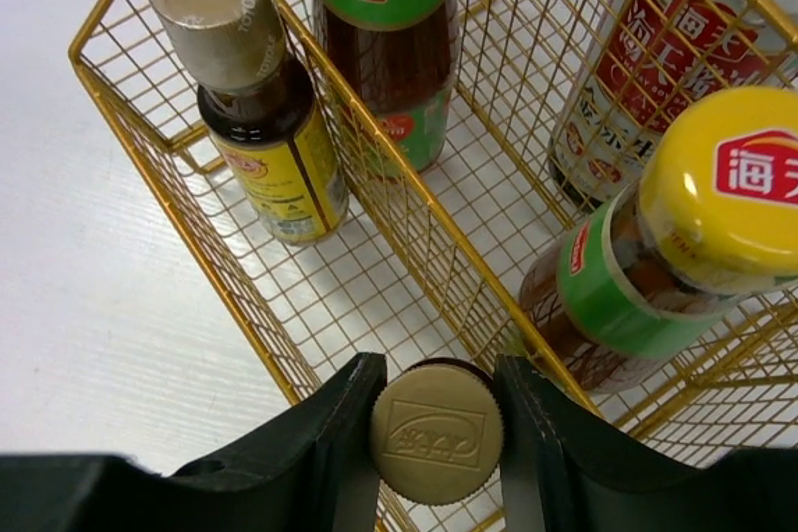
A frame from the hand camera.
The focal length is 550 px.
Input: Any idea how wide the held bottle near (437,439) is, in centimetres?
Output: For the held bottle near (437,439), the width is 2.6 cm.
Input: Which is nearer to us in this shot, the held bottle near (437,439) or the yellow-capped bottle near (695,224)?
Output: Depth-wise, of the held bottle near (437,439) and the yellow-capped bottle near (695,224), the nearer is the yellow-capped bottle.
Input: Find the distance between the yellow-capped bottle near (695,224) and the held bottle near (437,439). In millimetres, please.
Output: The yellow-capped bottle near (695,224) and the held bottle near (437,439) are 58 mm apart.
